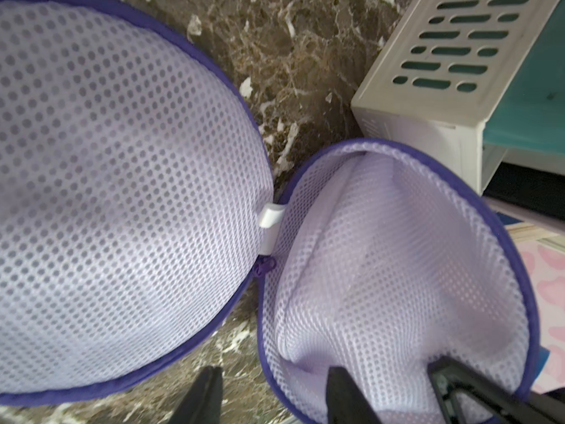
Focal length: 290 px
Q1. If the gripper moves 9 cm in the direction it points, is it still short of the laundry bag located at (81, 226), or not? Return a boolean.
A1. false

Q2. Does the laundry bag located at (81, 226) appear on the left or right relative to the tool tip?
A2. left

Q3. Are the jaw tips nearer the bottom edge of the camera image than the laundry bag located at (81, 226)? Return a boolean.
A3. true

